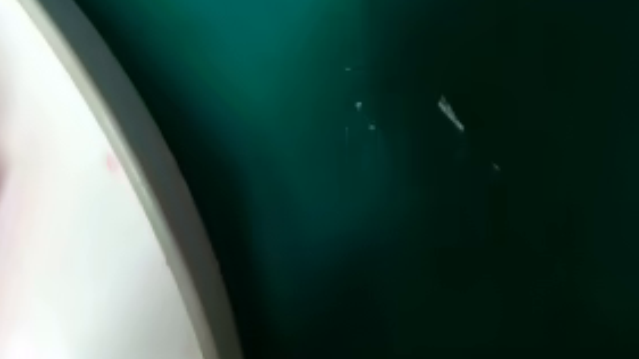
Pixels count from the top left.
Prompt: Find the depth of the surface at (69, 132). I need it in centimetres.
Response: approx. 9.6 centimeters

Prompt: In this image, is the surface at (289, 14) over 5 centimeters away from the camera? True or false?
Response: true

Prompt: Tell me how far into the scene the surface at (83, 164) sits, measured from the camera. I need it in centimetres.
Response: approx. 9.7 centimeters

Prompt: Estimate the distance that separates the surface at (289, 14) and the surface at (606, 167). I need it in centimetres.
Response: approx. 3.8 centimeters

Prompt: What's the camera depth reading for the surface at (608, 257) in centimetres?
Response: approx. 8.2 centimeters

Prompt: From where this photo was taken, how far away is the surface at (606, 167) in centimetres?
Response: approx. 8.0 centimeters

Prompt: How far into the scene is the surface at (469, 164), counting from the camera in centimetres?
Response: approx. 8.4 centimeters

